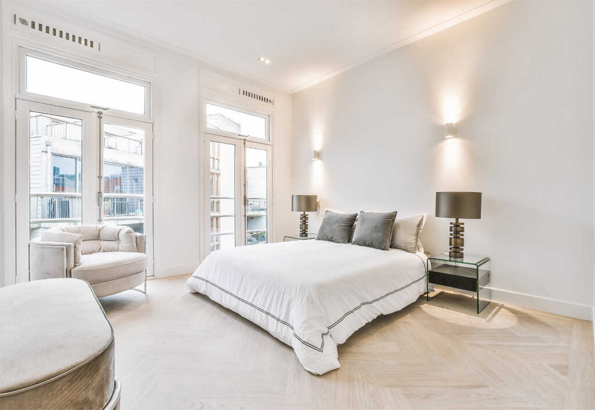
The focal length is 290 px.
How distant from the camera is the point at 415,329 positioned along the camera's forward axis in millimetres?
2373

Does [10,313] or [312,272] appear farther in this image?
[312,272]

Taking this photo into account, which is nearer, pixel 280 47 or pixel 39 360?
pixel 39 360

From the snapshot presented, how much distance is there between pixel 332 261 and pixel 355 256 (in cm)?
32

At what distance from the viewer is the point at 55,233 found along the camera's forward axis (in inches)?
105

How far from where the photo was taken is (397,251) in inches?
124

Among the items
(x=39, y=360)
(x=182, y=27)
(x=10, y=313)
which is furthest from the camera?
(x=182, y=27)

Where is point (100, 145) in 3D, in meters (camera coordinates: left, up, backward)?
(2.34, 0.71, -3.43)

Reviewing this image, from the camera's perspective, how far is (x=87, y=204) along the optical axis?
131 inches

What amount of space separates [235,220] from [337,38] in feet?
9.93

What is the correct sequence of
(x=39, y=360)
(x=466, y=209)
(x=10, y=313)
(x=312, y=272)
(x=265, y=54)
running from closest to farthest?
1. (x=39, y=360)
2. (x=10, y=313)
3. (x=312, y=272)
4. (x=466, y=209)
5. (x=265, y=54)

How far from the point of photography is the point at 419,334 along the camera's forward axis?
7.47 ft

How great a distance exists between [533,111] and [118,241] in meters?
4.49

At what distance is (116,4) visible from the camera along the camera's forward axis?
10.0 feet

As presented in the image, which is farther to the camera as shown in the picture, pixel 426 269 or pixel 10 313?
pixel 426 269

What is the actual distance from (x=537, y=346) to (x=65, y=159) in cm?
469

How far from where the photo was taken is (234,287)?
103 inches

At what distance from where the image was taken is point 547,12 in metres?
2.68

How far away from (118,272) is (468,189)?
3719mm

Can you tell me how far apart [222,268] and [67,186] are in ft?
6.68

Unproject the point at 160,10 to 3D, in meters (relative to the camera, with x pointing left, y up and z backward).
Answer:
(1.49, 2.11, -3.13)

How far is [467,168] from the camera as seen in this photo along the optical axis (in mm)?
3191

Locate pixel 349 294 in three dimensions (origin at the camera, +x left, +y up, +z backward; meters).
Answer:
(-0.40, -0.68, -2.21)
